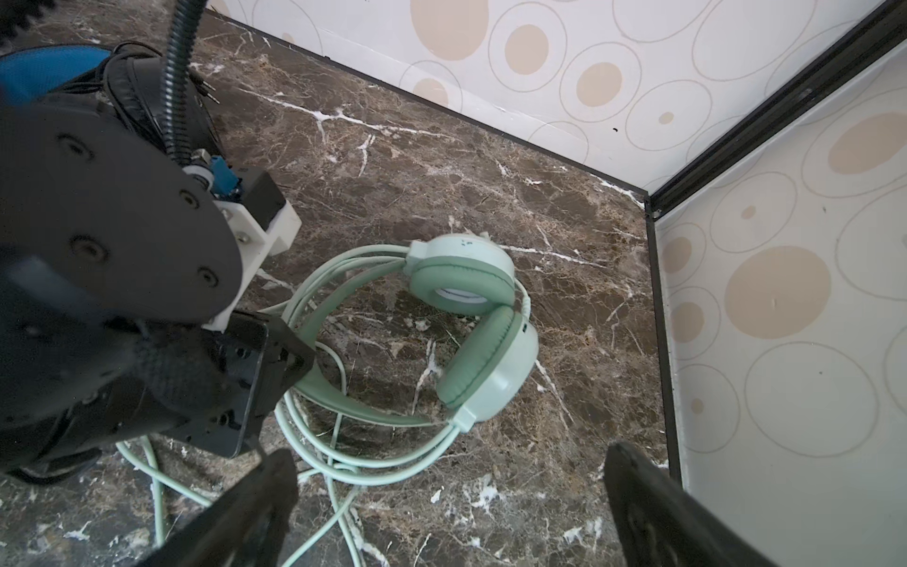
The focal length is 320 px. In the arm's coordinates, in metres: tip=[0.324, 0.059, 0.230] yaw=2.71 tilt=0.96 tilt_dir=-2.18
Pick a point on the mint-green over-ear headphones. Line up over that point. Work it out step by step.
Mint-green over-ear headphones: pixel (458, 268)
Where the gripper would land: (388, 455)
Gap right in the picture ≈ 0.035 m
Gap up in the picture ≈ 0.122 m
Picture right, in the arm's axes = (cos(yaw), sin(yaw)) = (cos(2.71), sin(2.71)) = (-0.908, 0.418)
Picture up, in the arm's axes = (-sin(yaw), cos(yaw)) = (-0.418, -0.908)
Move = gap right × picture right + gap up × picture up = 0.035 × (-0.908, 0.418) + 0.122 × (-0.418, -0.908) = (-0.083, -0.096) m
Goal = tip + move = (0.324, 0.059) + (-0.083, -0.096) = (0.241, -0.037) m
Distance to move = √((-0.083)² + (-0.096)²) = 0.127 m
Lined up before the move (within 0.02 m)? 0.127 ≥ 0.02, so no
